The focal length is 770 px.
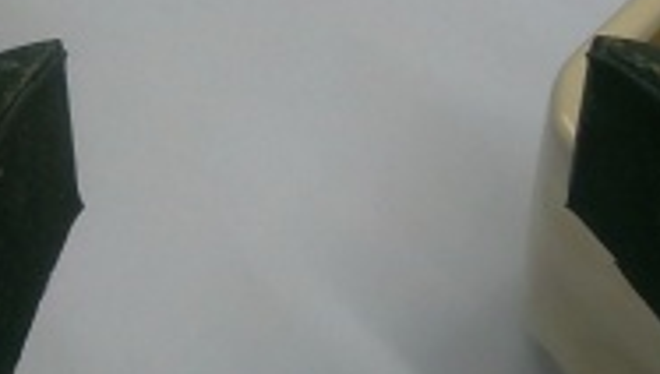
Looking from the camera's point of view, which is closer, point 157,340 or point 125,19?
point 157,340

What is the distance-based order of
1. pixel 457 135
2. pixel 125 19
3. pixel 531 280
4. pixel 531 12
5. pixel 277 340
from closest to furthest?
pixel 531 280, pixel 277 340, pixel 457 135, pixel 531 12, pixel 125 19

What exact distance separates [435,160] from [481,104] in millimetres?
27

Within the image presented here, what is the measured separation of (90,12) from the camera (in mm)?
317

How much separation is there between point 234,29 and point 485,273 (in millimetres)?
137

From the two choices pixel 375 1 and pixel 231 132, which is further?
pixel 375 1

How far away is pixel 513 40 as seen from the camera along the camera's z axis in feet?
0.905

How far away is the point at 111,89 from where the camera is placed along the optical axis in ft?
0.961

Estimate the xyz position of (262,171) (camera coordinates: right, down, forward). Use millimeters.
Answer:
(-23, -6, 264)

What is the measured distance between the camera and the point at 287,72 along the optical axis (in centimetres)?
28.4

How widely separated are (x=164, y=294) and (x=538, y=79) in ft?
0.474

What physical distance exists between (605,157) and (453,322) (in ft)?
0.441

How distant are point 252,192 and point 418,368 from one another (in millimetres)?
80

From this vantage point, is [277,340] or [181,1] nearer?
[277,340]

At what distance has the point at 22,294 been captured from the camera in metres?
0.083

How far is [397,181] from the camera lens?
254 mm

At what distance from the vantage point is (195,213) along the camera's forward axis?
25.9 centimetres

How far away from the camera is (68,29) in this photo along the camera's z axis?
313mm

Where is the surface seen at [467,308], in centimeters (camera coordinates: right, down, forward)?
(3.9, 3.5, 22.9)

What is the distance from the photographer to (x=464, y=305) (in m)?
0.230

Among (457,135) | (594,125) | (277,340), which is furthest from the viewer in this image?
(457,135)

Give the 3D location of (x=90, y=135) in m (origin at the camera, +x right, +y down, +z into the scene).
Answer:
(-0.090, -0.019, 0.283)
